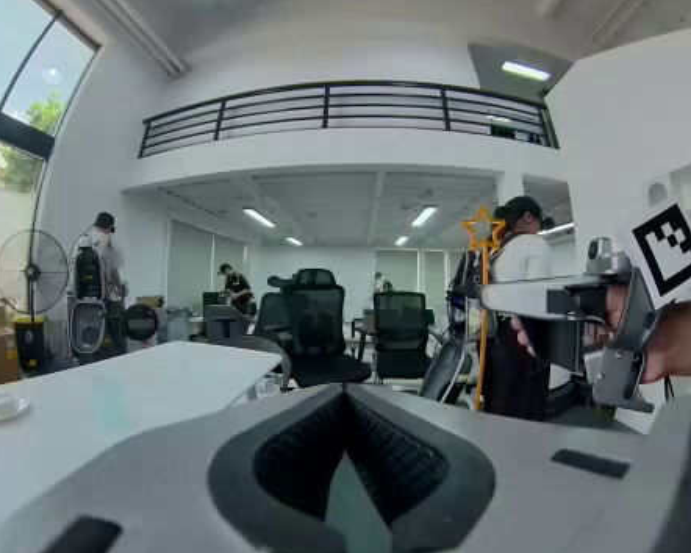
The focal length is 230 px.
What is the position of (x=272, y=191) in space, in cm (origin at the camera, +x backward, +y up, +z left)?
(-394.3, 152.0, 129.6)

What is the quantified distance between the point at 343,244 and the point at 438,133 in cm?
431.5

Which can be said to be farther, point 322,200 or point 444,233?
point 444,233

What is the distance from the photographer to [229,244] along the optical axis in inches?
249.20

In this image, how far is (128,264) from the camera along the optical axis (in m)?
3.102

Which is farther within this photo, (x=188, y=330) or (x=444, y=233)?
(x=444, y=233)

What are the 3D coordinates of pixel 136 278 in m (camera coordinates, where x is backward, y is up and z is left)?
(-3.272, -0.067, 3.603)

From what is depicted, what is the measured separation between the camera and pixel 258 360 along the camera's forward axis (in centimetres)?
93.3

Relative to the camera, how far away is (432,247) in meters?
6.471

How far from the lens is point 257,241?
670.7cm

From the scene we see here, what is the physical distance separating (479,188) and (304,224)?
418.5 centimetres

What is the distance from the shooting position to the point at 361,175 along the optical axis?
10.857ft

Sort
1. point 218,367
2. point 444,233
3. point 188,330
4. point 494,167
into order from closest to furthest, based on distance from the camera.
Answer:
point 218,367 → point 494,167 → point 188,330 → point 444,233

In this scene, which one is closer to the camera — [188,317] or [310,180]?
[310,180]

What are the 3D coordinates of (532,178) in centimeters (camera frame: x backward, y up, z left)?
(-247.4, 126.0, -245.0)

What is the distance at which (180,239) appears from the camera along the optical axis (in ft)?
14.401

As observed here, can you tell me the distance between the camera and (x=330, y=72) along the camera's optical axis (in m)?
2.812

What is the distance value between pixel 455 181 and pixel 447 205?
101.6cm

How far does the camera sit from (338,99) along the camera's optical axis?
109.60 inches

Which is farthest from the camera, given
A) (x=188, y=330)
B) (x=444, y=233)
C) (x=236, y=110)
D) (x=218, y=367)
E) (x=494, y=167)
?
(x=444, y=233)

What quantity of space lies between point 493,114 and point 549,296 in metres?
3.895

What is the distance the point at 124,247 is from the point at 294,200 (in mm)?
3167

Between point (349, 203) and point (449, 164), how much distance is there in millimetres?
2319
